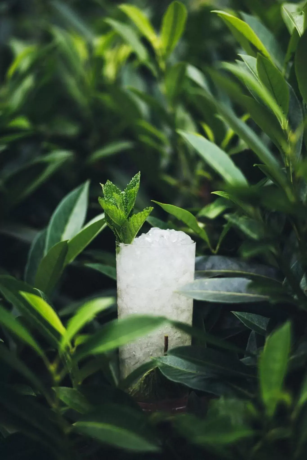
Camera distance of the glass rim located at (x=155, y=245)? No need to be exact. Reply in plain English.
Around 585 millimetres.
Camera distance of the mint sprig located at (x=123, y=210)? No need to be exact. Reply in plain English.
Approximately 596 millimetres.
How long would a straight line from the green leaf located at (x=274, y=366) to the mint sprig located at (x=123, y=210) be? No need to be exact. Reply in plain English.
My estimate is 203 millimetres.
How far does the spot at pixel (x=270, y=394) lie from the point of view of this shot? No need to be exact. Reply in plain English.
Approximately 479 millimetres.
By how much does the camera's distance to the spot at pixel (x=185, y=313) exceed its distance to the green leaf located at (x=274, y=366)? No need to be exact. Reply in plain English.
That's about 125 millimetres.
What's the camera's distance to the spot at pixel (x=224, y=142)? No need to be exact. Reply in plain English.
About 774 millimetres.
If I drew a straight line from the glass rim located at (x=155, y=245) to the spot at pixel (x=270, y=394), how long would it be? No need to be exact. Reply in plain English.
approx 173 millimetres
